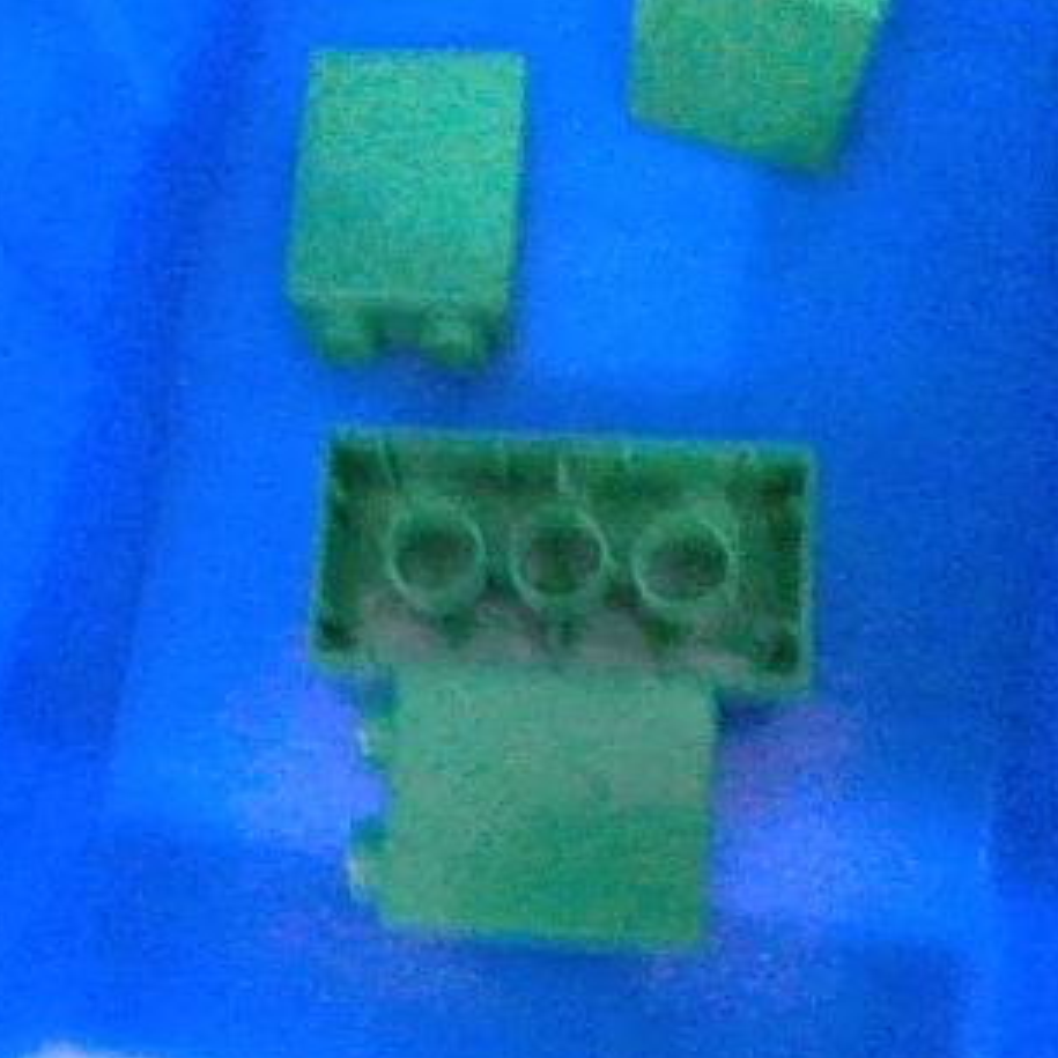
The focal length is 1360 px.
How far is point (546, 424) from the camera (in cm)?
20.0
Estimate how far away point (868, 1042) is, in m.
0.183
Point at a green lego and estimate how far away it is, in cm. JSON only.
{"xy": [407, 164], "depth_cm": 19.1}
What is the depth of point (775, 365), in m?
0.198
